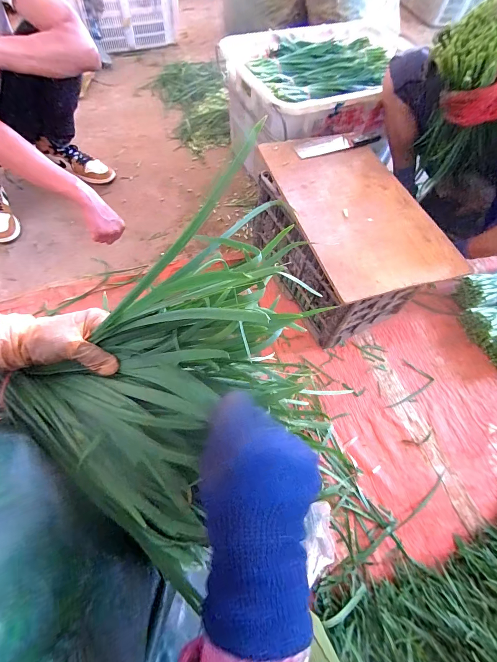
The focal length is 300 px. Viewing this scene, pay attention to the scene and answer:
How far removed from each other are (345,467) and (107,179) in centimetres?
122.0

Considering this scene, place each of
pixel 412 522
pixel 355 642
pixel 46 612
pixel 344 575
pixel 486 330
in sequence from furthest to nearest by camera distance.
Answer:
pixel 486 330, pixel 412 522, pixel 344 575, pixel 355 642, pixel 46 612

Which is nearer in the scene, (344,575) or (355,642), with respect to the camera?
(355,642)

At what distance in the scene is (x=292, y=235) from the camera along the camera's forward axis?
795 mm

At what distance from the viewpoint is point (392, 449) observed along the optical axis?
74.2 centimetres

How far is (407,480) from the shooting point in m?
0.704

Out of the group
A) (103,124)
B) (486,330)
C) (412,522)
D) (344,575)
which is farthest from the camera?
(103,124)

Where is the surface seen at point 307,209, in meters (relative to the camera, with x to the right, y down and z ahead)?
(0.147, -0.301, 0.737)

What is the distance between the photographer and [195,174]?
45.02 inches

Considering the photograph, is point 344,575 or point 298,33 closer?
point 344,575

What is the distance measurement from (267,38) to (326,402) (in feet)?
3.937

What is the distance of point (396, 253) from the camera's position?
679 millimetres

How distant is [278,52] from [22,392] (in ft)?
4.221

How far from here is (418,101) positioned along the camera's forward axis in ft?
2.599

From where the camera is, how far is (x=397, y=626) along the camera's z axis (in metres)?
0.524

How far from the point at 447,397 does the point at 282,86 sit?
985 mm

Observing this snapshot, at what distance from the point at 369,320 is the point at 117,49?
5.899 ft

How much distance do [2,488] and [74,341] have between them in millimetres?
135

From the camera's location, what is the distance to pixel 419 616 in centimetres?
52.9

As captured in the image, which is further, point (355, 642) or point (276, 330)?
point (355, 642)

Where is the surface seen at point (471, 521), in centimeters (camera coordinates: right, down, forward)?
(50.2, 43.0, 67.0)

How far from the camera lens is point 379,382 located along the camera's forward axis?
0.828 m

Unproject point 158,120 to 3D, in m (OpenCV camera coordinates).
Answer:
(-0.399, -0.935, 1.322)
